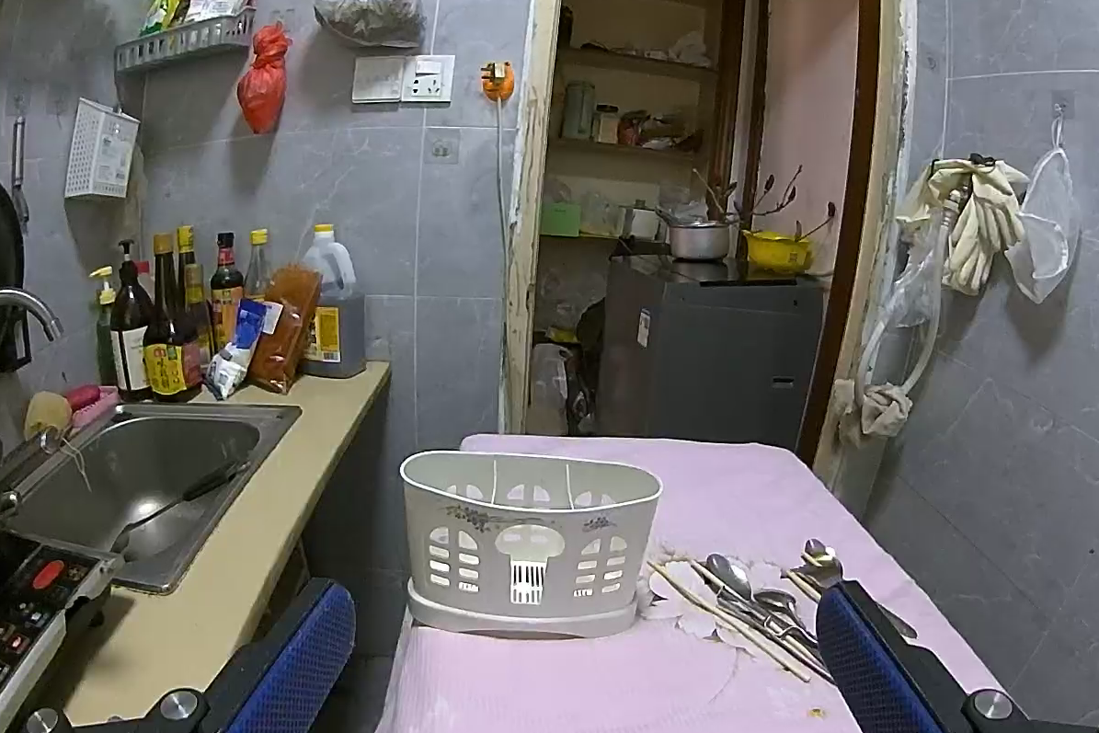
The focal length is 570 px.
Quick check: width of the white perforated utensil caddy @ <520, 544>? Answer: about 6.9 in
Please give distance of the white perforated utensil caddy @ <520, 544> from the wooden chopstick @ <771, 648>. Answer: about 8.7 in
